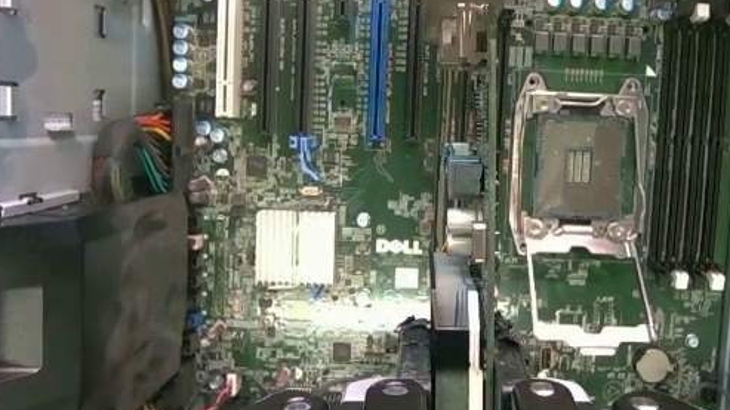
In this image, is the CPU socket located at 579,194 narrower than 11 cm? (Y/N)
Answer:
Y
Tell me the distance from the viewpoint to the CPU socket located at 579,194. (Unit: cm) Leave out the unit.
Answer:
33.2
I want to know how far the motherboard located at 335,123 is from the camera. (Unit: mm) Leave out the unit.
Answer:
327
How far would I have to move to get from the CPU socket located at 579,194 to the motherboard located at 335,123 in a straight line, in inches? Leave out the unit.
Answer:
5.7
